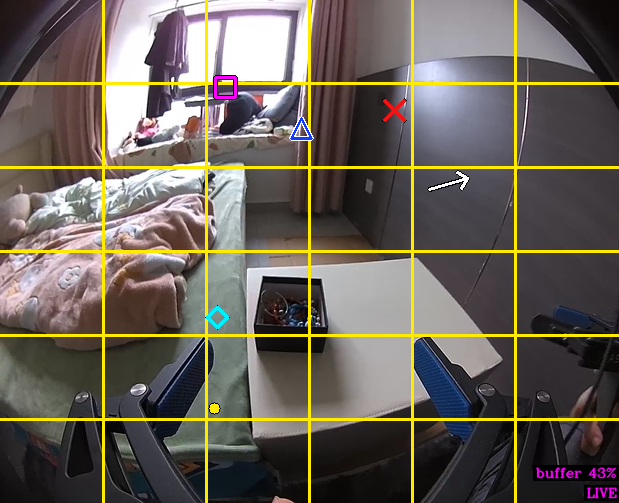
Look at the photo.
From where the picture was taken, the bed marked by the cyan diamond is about 39cm away.
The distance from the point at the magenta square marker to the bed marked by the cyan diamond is 269cm.
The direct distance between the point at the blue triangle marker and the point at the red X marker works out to 66cm.
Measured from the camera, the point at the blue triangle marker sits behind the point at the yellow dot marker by 120cm.
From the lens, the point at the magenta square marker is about 192cm away.
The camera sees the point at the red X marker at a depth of 108cm.
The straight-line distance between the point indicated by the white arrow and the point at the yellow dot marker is 101cm.
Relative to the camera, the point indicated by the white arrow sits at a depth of 72cm.
